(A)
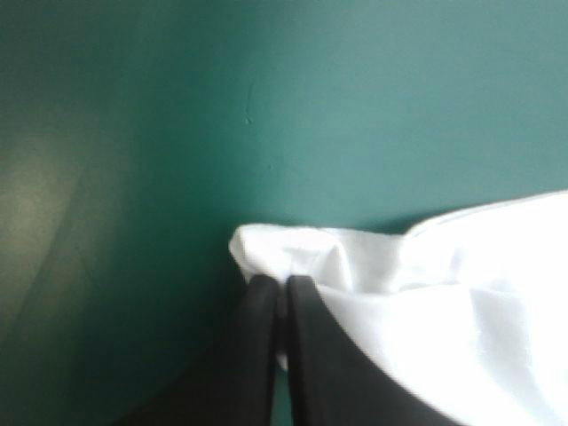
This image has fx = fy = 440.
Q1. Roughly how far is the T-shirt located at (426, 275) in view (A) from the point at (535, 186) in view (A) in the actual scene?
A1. 1.9 inches

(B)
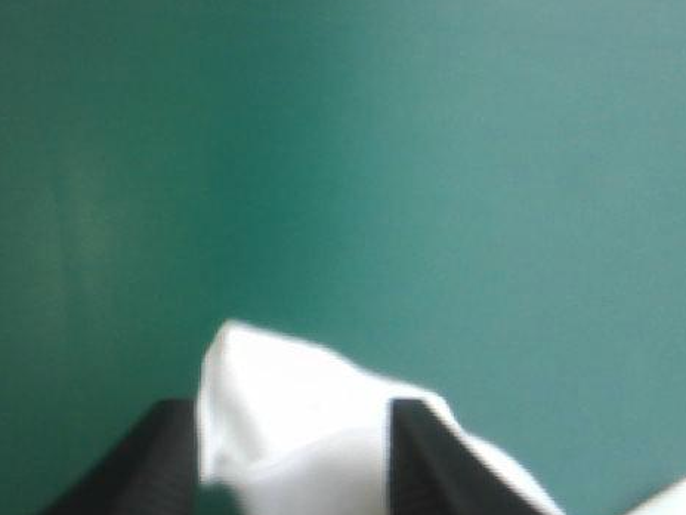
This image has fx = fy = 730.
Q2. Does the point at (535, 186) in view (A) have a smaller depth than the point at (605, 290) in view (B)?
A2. yep

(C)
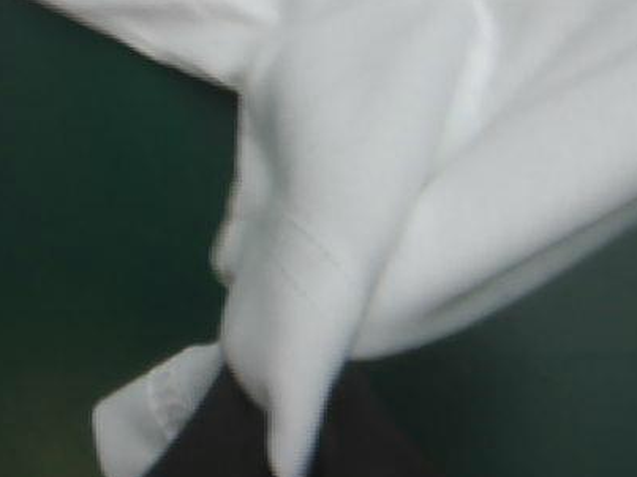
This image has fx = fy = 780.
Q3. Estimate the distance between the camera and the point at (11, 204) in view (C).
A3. 11.0 inches

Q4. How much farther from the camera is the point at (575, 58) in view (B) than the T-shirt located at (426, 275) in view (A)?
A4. 5.1 inches

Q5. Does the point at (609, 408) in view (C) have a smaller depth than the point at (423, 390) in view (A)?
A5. nope

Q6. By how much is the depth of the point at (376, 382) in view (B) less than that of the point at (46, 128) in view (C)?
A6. 2.6 inches

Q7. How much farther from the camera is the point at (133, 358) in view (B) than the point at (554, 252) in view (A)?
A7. 2.8 inches

